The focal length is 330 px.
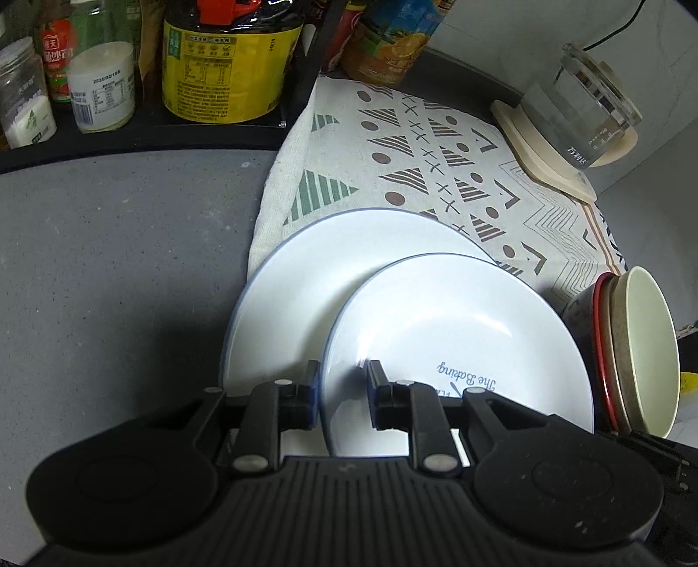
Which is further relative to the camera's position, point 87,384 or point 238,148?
point 238,148

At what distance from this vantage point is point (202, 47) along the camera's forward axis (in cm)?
14.1

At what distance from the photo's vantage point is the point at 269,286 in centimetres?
14.4

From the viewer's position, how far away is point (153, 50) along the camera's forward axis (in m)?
0.161

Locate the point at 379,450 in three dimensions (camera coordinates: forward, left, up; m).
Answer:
(0.150, -0.017, -0.080)

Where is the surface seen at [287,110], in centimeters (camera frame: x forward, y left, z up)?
(21.5, 4.4, 13.6)

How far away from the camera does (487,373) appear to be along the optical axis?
0.604 feet

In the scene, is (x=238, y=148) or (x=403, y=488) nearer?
(x=403, y=488)

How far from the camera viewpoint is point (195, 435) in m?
0.066

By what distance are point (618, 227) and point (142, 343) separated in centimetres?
130.3

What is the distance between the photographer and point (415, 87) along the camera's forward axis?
0.354m

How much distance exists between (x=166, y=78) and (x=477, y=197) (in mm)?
306

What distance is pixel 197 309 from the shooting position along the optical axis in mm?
178

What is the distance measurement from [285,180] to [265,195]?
17mm

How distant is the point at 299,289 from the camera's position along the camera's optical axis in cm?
15.2

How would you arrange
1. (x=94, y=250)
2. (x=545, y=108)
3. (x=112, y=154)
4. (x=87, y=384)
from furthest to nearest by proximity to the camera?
(x=545, y=108) → (x=112, y=154) → (x=94, y=250) → (x=87, y=384)

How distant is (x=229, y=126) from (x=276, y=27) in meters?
0.082
